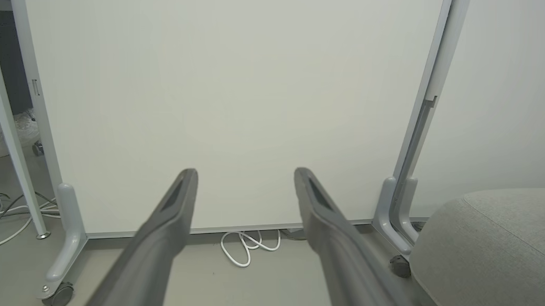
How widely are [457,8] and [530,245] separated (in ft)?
1.920

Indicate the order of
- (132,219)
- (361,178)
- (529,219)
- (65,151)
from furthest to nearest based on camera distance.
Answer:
(361,178) → (132,219) → (65,151) → (529,219)

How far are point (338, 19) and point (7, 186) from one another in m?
1.439

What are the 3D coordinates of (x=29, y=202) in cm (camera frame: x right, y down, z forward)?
(-76.4, 15.6, 72.9)

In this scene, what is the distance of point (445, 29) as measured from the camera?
27.69 inches

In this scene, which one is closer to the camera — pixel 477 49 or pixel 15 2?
pixel 15 2

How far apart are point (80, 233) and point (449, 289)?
92.1cm

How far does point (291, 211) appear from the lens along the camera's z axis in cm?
81.8

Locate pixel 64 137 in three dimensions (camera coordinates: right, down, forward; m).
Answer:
(-0.516, -0.040, 0.594)

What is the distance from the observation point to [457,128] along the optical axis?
0.823 metres

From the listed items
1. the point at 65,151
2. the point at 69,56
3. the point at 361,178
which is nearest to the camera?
the point at 69,56

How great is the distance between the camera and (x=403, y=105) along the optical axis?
75.6cm

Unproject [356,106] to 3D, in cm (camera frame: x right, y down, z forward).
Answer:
(23.0, -12.9, 72.7)

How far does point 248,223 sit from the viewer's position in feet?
2.637

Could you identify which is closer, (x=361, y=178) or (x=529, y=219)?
(x=529, y=219)

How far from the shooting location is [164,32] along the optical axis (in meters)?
0.559

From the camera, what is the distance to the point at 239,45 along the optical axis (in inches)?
23.76

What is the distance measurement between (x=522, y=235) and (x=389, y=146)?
398 millimetres

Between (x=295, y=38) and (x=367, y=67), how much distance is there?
21.0 cm

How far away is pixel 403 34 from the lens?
2.219ft

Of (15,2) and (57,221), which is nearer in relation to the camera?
(15,2)

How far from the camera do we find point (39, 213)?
75.4cm

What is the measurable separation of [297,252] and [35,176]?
3.968ft
